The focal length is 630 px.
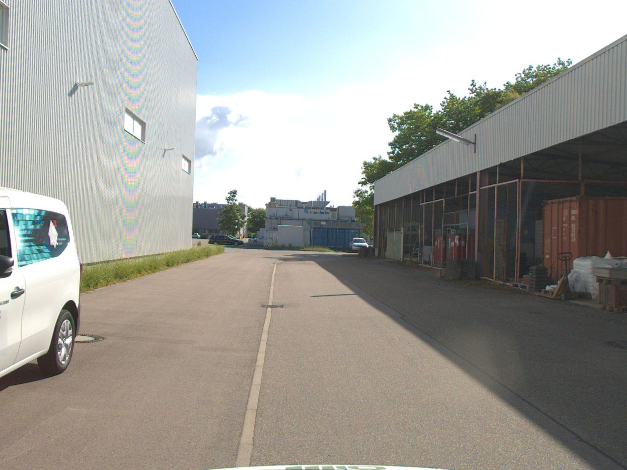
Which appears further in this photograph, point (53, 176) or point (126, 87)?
point (126, 87)

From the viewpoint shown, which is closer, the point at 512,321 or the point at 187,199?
the point at 512,321

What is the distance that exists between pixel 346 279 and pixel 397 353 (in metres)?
14.7

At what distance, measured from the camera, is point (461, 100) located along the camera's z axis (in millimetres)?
56891

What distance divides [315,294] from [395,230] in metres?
25.7

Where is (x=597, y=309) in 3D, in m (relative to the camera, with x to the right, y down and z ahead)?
(6.06, 1.52, 13.65)

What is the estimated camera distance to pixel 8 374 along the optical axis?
520 centimetres

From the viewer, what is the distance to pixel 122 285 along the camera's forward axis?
56.3 feet

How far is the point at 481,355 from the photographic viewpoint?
822 centimetres

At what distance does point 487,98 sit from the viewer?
53.4 metres

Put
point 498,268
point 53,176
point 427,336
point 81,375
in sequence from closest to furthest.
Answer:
1. point 81,375
2. point 427,336
3. point 53,176
4. point 498,268

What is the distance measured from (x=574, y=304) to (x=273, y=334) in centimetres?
804

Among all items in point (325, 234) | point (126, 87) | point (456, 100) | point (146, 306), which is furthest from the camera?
point (325, 234)

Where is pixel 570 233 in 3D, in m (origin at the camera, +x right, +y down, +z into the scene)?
(7.23, -0.04, 17.93)

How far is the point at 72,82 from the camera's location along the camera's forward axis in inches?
815

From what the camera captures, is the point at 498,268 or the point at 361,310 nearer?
the point at 361,310

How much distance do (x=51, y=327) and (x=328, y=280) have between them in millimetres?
16625

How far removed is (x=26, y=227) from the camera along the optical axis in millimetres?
5728

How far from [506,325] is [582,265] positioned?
272 inches

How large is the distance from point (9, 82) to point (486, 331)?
13036mm

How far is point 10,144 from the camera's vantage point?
52.8 ft

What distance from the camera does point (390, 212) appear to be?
50293mm

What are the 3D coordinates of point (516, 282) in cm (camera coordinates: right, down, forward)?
(628, 142, 1971)
